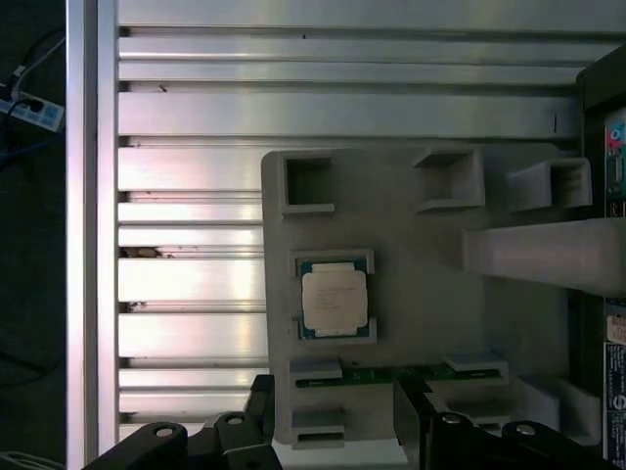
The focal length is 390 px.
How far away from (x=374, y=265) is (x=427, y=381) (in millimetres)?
85

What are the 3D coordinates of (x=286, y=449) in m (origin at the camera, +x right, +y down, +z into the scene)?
(-0.018, 0.152, 0.280)

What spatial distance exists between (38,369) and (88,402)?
102.6 cm

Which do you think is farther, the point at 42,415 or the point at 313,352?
the point at 42,415

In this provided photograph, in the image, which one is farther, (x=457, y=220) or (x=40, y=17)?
(x=40, y=17)

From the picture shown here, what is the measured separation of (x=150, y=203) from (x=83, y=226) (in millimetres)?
49

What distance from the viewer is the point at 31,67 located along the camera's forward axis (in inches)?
41.81

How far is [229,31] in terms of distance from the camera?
27.9 cm

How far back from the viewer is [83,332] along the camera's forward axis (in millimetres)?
273

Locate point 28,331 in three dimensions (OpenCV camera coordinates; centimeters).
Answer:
(-78.5, 25.2, 106.4)

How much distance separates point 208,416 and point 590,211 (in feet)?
1.005

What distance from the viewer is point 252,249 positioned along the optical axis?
0.278m

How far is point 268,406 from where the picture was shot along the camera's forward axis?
0.132m

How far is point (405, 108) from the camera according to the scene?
281mm

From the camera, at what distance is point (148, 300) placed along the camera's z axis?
276 millimetres

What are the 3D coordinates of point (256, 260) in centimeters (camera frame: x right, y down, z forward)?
(-3.9, 1.4, 27.7)

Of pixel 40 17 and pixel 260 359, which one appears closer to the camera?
pixel 260 359

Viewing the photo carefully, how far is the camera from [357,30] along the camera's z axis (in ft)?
0.921

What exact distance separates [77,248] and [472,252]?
27.6cm

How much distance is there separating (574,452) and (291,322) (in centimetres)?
18.8

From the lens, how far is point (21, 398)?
1.070 m
